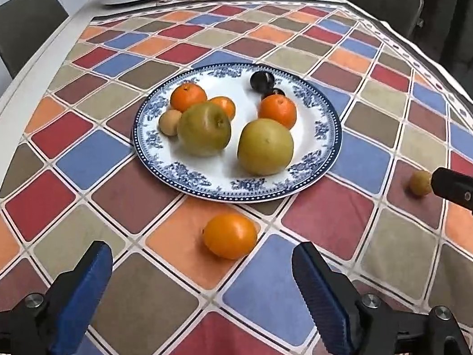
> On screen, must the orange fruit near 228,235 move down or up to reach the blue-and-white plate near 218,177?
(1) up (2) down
1
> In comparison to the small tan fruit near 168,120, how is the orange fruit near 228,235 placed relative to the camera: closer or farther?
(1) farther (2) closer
2
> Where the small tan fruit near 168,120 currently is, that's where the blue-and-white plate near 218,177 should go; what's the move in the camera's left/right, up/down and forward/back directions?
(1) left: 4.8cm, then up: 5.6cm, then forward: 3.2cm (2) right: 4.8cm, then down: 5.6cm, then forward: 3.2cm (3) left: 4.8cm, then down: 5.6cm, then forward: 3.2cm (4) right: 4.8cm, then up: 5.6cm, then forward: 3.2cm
1
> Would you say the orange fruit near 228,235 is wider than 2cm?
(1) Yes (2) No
1
